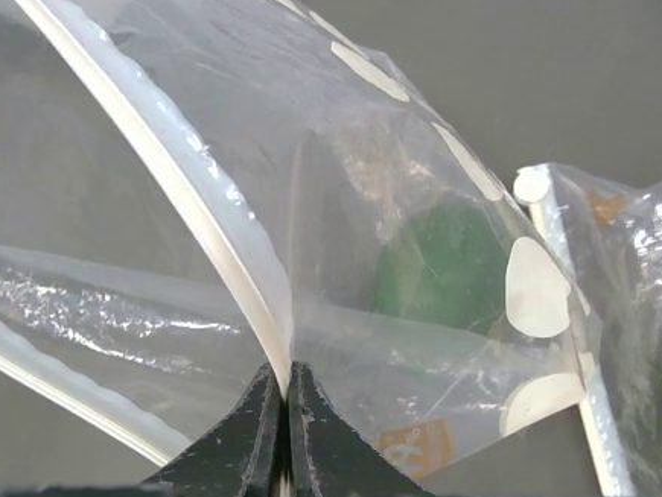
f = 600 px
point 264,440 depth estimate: 3.6 inches.
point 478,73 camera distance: 14.9 inches.
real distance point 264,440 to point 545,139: 12.1 inches.
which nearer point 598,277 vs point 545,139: Point 598,277.
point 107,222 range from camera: 10.1 inches.
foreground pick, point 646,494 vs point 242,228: Point 242,228.
